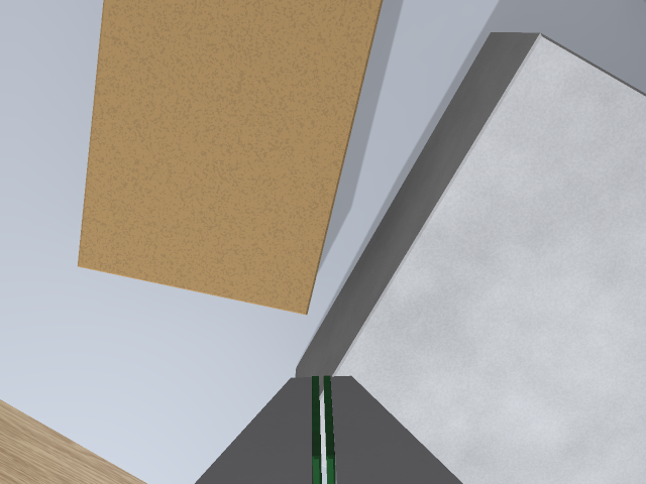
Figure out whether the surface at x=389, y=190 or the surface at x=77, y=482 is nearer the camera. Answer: the surface at x=389, y=190
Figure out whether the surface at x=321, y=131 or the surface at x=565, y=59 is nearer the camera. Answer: the surface at x=565, y=59
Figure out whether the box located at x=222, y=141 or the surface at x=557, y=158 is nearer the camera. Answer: the surface at x=557, y=158
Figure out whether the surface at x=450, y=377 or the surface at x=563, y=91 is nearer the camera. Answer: the surface at x=563, y=91
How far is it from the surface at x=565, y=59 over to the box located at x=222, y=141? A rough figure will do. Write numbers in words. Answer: one hundred nineteen millimetres
